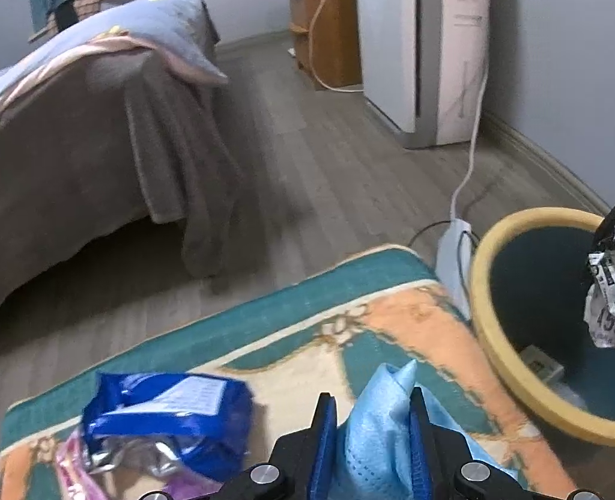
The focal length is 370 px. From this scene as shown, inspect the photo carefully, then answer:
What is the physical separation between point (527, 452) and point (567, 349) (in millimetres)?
298

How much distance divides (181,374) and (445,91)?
36.46 inches

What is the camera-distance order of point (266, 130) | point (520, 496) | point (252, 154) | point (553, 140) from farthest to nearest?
point (266, 130) → point (252, 154) → point (553, 140) → point (520, 496)

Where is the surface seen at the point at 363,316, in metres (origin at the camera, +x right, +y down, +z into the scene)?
(0.047, 0.056, 0.307)

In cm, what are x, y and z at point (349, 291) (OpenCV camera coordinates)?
(3.8, 3.6, 32.6)

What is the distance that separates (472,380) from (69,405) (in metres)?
0.38

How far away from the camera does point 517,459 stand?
0.627ft

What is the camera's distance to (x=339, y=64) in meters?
1.41

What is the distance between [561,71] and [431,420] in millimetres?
891

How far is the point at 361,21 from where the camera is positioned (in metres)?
1.03

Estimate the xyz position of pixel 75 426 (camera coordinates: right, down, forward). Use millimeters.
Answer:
(-232, 152, 275)

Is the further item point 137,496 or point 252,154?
point 252,154

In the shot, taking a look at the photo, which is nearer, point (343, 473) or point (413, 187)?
point (343, 473)

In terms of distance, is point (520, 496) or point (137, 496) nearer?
point (520, 496)

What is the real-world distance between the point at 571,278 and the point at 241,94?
1.61 m

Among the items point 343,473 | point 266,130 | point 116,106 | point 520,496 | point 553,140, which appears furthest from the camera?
point 266,130

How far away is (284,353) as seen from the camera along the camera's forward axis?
0.977ft

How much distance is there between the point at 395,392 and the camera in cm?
9.9

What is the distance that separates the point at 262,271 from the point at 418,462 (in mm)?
662

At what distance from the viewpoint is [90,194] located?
2.018 ft

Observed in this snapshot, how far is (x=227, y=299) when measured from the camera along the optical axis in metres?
0.69

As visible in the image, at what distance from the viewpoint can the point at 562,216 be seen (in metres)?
0.33

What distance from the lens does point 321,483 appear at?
73 mm
